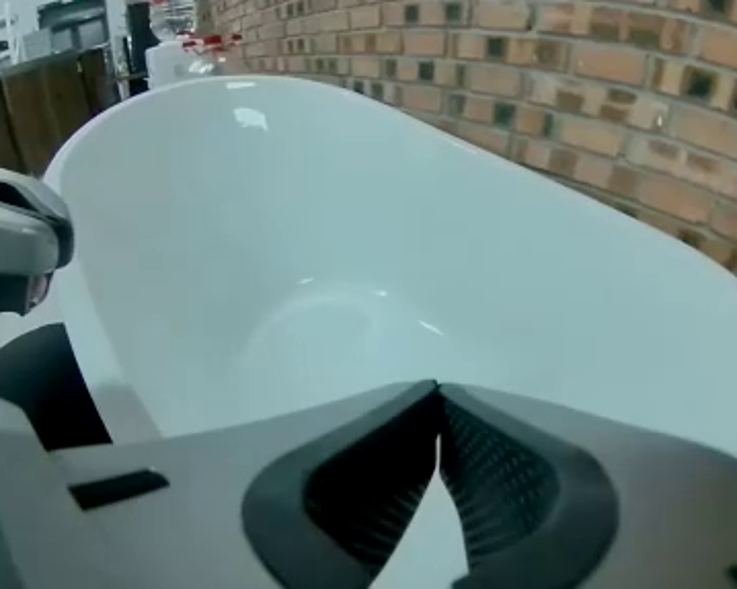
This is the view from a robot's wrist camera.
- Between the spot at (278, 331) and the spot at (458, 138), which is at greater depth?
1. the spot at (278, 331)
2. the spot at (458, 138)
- 1.
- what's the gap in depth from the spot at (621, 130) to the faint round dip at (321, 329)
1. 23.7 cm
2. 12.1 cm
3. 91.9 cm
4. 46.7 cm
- 4.
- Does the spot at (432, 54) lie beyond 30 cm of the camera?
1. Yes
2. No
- 1.
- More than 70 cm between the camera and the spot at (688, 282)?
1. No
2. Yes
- 1.
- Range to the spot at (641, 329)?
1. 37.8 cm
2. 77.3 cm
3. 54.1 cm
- 1.
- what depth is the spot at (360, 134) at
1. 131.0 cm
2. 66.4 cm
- 2.
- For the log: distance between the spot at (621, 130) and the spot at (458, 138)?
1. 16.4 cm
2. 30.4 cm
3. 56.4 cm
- 2.
